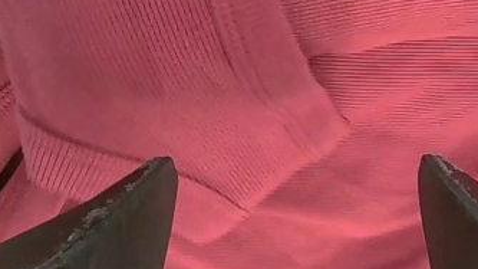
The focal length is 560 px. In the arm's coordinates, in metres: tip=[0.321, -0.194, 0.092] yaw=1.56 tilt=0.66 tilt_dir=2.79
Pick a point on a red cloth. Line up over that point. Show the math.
Red cloth: pixel (336, 35)
Going straight down, the gripper lands at: (248, 99)
Error right in the picture ≈ 0.034 m
Error up in the picture ≈ 0.024 m
Picture right, in the arm's axes = (cos(yaw), sin(yaw)) = (cos(1.56), sin(1.56)) = (0.011, 1.000)
Picture up, in the arm's axes = (-sin(yaw), cos(yaw)) = (-1.000, 0.011)
Move = error right * picture right + error up * picture up = 0.034 * (0.011, 1.000) + 0.024 * (-1.000, 0.011) = (-0.024, 0.034) m
Target = tip + move = (0.321, -0.194) + (-0.024, 0.034) = (0.297, -0.160) m
Length of the move = sqrt((-0.024)^2 + 0.034^2) = 0.042 m
Lined up before the move (within 0.02 m)? 0.042 >= 0.02, so no
